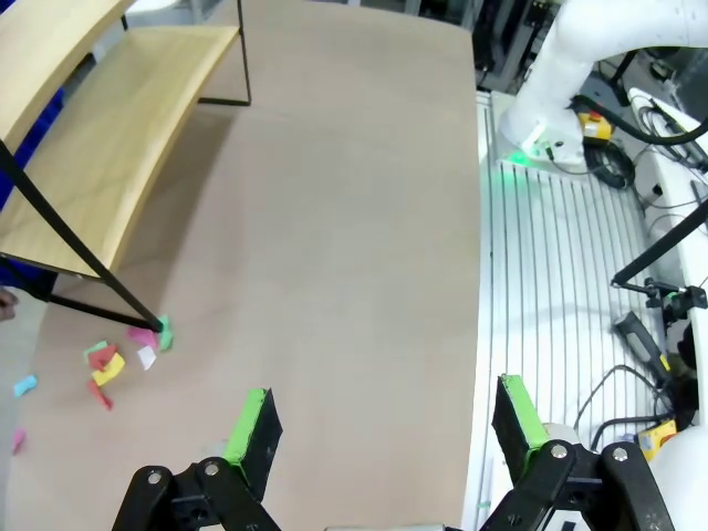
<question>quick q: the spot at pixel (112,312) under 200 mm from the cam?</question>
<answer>no</answer>
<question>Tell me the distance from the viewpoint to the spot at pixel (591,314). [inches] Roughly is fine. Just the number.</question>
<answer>27</answer>
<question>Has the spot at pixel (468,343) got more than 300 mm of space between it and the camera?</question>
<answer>yes</answer>
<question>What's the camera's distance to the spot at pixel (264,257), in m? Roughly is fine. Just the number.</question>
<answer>0.52</answer>
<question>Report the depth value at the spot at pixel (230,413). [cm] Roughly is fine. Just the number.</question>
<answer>43</answer>
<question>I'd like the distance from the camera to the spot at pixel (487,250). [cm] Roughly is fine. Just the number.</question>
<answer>74</answer>
